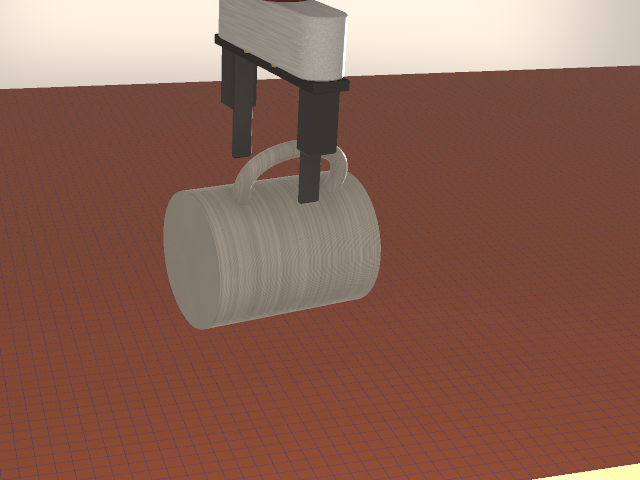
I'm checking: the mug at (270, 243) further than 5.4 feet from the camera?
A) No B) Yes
A
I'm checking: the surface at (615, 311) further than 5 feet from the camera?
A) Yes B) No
A
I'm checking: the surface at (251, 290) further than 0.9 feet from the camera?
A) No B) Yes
B
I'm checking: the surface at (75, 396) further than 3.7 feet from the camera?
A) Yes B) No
A
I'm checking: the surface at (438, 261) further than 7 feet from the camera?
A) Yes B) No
A
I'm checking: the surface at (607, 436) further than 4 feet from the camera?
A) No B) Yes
B
